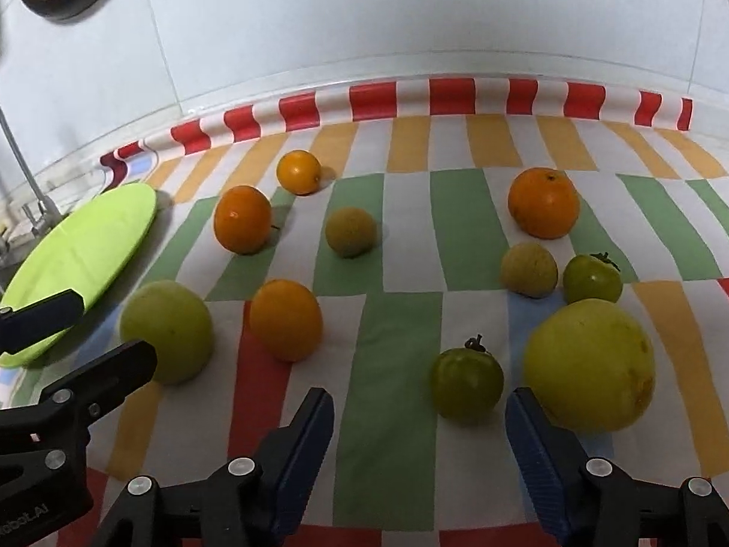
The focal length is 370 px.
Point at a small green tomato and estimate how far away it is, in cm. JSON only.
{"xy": [466, 378], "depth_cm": 12.6}
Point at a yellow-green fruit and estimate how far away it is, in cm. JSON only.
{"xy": [589, 366], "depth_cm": 10.3}
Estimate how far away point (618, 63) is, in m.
0.288
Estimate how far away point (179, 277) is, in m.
0.201
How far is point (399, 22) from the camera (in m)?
0.272
